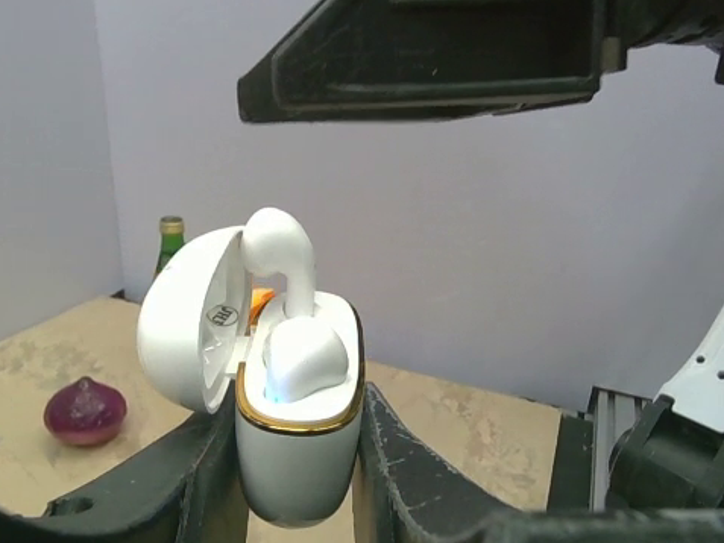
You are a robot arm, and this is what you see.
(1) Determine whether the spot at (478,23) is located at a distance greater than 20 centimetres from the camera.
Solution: No.
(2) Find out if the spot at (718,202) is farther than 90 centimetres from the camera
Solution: No.
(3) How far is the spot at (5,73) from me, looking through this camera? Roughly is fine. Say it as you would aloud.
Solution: Seventy-one centimetres.
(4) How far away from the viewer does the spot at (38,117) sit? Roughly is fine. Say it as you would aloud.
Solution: Seventy-seven centimetres.
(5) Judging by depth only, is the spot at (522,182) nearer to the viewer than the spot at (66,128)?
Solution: Yes.
